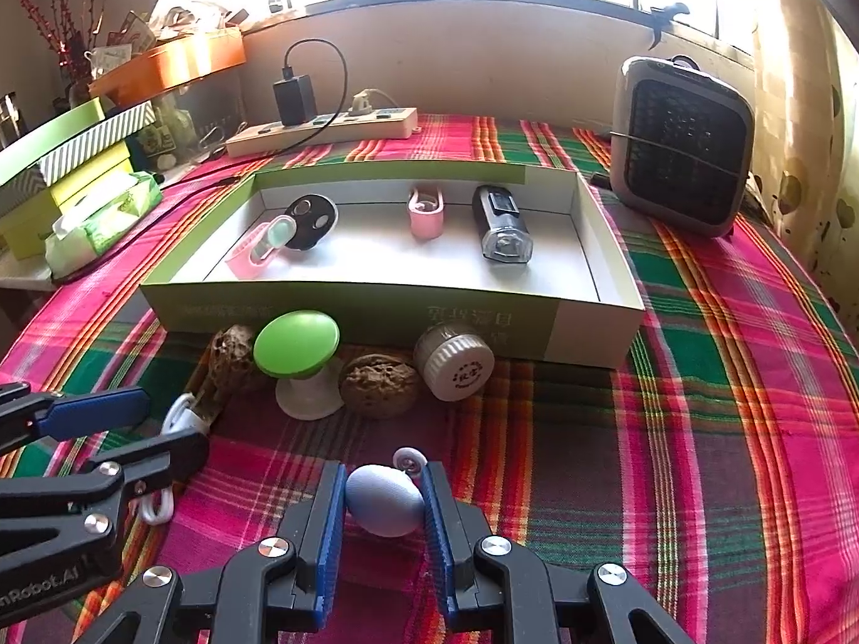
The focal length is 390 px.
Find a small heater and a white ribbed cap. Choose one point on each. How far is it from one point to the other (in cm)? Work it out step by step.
Small heater: pixel (655, 160), depth: about 19.7 cm
White ribbed cap: pixel (460, 367), depth: about 13.4 cm
Gap across the image: about 23.4 cm
Depth gap = 19.7 - 13.4 = 6.3 cm
Distance = sqrt(gap across the image^2 + depth gap^2) = sqrt(23.4^2 + 6.3^2) = 24.2 cm
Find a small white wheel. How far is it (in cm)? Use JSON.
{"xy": [407, 460], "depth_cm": 12.8}
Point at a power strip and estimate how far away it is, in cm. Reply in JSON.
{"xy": [387, 123], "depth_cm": 37.5}
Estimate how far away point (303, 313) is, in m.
0.148
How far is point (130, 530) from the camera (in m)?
0.127
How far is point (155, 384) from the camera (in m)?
0.178
